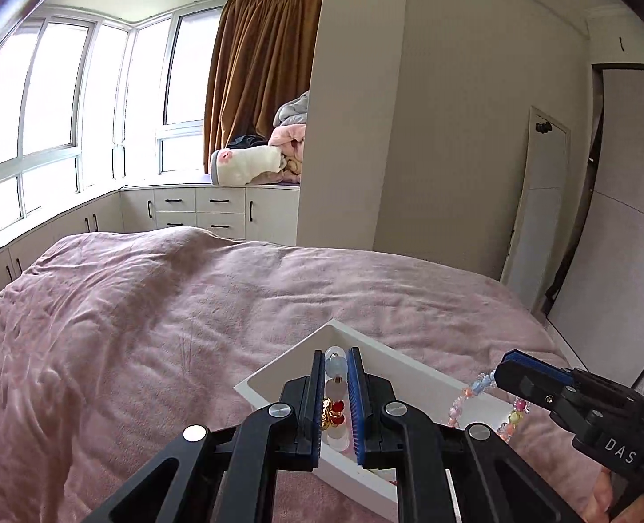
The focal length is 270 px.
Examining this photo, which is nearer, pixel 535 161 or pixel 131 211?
pixel 535 161

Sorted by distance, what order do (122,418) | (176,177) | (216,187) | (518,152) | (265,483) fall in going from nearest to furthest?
(265,483) < (122,418) < (518,152) < (216,187) < (176,177)

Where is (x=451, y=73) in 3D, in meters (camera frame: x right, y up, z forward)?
(0.630, 0.972, 1.024)

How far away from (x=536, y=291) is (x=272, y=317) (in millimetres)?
1741

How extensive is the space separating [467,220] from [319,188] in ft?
2.645

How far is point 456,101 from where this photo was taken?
1.082 metres

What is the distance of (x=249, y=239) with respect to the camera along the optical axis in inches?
67.19

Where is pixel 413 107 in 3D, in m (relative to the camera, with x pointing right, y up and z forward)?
(0.428, 0.755, 1.116)

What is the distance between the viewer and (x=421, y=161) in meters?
1.220

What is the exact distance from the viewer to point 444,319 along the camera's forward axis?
21.13 inches

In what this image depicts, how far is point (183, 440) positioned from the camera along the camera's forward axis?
0.191 feet

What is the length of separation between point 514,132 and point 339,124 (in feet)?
3.198

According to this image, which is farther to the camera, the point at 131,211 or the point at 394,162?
the point at 131,211

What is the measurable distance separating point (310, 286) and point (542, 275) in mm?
1635

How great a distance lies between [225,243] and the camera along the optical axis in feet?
2.620

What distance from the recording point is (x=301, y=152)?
1555 millimetres

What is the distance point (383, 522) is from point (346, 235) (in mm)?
1206

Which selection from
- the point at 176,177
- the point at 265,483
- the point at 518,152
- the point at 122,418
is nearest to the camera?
the point at 265,483

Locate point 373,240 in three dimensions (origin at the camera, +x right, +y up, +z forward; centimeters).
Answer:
(25.1, 10.6, 132.9)

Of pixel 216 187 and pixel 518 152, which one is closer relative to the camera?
pixel 518 152

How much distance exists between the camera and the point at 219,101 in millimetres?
1745

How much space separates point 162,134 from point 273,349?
8.028ft

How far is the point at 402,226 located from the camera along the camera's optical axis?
135.3 cm
